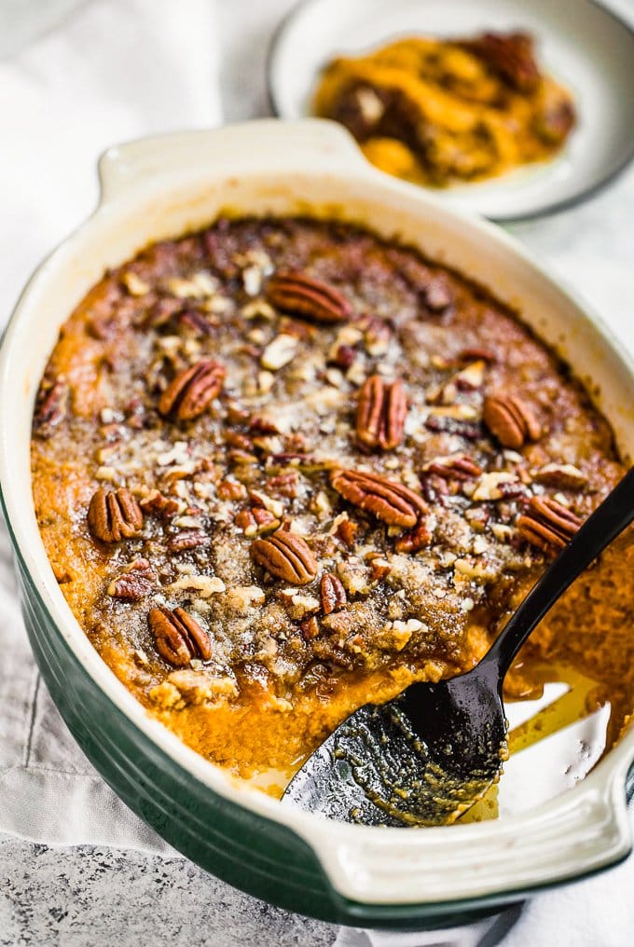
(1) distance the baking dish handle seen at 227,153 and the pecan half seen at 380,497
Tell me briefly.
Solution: It comes to 142mm.
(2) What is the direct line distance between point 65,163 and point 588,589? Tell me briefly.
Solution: Estimated: 264mm.
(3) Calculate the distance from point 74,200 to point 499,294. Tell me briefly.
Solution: Somewhere around 169mm.
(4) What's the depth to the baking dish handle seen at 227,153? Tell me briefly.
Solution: Close to 555mm.
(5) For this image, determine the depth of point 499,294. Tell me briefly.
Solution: 565mm.
